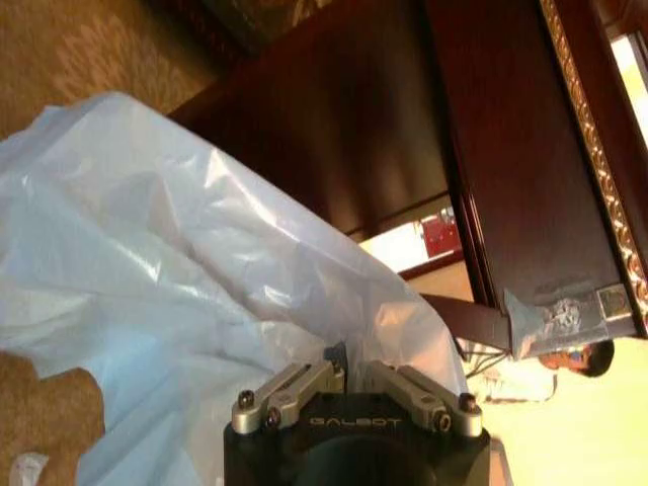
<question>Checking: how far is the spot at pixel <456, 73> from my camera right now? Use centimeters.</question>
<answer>43.9 cm from the camera.</answer>
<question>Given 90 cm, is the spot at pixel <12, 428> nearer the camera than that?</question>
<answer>Yep</answer>
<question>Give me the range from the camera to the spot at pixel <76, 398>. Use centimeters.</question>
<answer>55.1 cm, roughly.</answer>
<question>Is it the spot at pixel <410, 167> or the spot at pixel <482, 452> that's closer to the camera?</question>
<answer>The spot at pixel <482, 452>.</answer>
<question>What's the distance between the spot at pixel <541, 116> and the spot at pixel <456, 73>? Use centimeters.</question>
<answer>That's roughly 11.2 cm.</answer>
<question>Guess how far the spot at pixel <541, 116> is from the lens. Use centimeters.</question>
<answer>I'd say 40.2 cm.</answer>
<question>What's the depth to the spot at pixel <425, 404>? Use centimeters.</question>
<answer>Roughly 13.7 cm.</answer>
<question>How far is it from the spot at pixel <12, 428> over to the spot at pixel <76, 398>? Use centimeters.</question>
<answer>Roughly 8.5 cm in a straight line.</answer>
